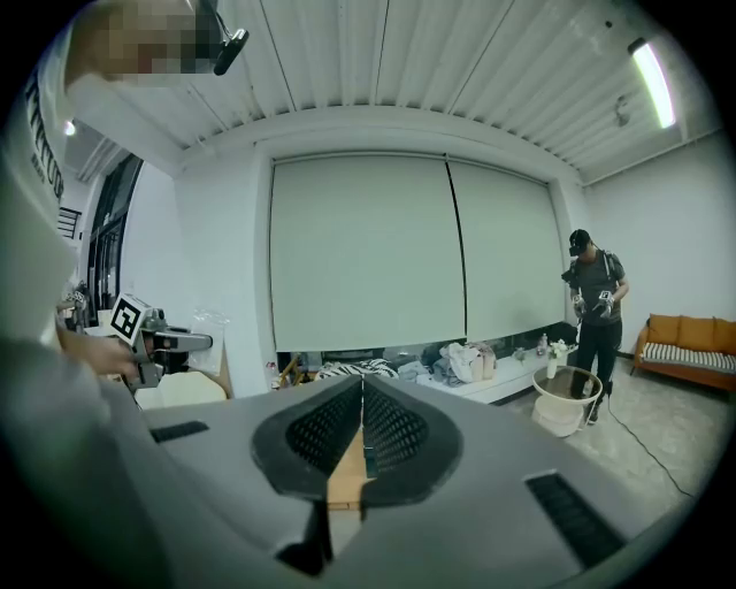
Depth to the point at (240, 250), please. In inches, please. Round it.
47 in
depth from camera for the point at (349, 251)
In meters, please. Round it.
1.43 m
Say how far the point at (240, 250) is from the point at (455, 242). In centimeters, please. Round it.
184 cm
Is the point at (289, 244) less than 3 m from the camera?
yes
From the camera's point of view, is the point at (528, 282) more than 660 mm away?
yes
